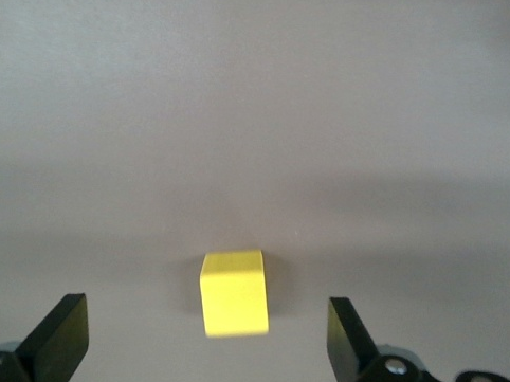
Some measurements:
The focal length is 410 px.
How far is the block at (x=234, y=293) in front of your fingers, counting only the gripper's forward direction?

~0.134 m

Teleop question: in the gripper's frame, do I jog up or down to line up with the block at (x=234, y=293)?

Down

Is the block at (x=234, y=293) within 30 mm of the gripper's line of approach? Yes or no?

No

